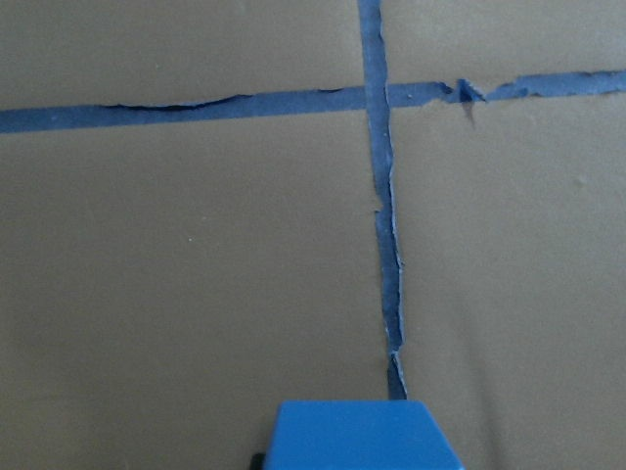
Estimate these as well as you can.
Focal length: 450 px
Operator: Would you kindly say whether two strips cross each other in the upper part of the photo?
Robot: Yes, they do.
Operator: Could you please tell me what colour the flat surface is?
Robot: Brownish grey
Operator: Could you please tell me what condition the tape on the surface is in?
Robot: The tape is worn, with torn and ragged edges.
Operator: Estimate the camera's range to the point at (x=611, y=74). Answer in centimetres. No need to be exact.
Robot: 20
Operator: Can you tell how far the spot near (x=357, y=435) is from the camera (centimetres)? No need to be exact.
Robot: 13
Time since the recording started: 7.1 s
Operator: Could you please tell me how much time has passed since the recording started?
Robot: 7.1 s
